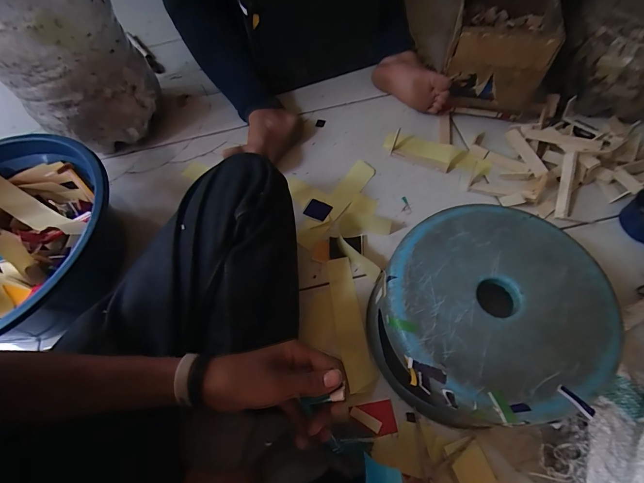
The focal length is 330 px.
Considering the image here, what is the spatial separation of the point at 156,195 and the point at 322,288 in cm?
40.5

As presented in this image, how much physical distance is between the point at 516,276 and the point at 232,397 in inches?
12.38

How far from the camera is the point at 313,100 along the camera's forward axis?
0.72 meters

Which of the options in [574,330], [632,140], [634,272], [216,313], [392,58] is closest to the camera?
[574,330]

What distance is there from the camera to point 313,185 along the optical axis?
62.3 centimetres

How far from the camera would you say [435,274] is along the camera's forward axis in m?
0.35

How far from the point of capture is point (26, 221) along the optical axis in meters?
0.57

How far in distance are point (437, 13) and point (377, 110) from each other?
0.55m

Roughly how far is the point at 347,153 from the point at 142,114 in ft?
1.44

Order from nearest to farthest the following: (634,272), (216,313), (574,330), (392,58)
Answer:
(574,330)
(216,313)
(634,272)
(392,58)

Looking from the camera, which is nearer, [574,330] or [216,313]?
[574,330]

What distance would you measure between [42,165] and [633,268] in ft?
3.20

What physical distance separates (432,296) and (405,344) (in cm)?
5.9

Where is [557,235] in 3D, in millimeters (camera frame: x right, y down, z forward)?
(262, -6, 361)

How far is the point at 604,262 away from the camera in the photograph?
1.684ft

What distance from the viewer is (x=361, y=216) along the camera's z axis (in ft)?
1.88

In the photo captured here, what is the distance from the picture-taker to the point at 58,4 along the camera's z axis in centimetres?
57.3

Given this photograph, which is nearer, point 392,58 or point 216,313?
point 216,313

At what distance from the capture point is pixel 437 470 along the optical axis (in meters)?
0.40

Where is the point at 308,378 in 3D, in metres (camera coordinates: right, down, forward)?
(-0.013, 0.132, 0.314)

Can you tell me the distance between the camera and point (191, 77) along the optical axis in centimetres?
79.8

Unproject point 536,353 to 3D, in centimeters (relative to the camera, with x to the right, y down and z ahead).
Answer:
(20.7, 10.8, 31.3)

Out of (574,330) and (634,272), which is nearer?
(574,330)
